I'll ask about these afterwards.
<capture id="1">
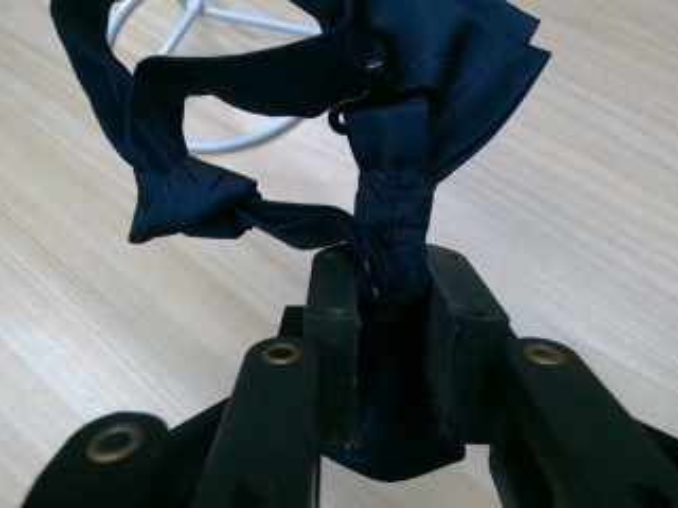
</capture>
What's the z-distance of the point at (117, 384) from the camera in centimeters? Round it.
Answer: 20 centimeters
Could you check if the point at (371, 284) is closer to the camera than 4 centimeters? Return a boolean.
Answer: false
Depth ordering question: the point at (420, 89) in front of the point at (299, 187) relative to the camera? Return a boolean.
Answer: true
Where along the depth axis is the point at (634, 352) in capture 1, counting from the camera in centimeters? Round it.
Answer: 19 centimeters
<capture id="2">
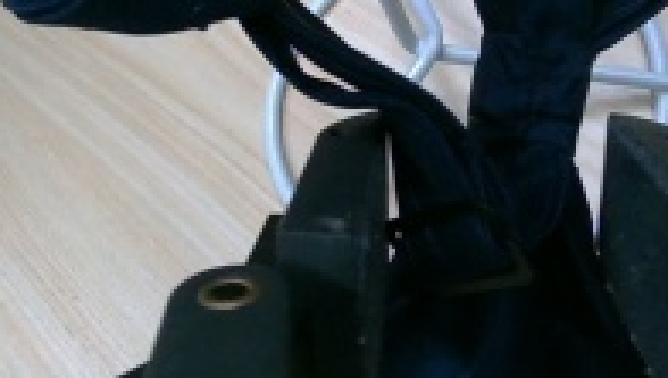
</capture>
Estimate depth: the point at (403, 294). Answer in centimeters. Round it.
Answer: 11 centimeters
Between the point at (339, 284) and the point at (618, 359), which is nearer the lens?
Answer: the point at (339, 284)
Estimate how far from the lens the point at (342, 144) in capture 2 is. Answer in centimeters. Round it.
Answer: 10 centimeters
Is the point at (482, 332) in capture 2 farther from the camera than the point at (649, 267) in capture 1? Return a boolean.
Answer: false
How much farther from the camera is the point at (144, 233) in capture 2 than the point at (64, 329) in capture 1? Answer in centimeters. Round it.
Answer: 6 centimeters
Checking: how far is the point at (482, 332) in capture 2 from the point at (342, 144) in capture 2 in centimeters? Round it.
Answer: 3 centimeters
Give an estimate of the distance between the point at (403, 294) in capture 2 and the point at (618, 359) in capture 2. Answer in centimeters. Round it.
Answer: 3 centimeters
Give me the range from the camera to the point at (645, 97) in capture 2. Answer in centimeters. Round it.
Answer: 22 centimeters
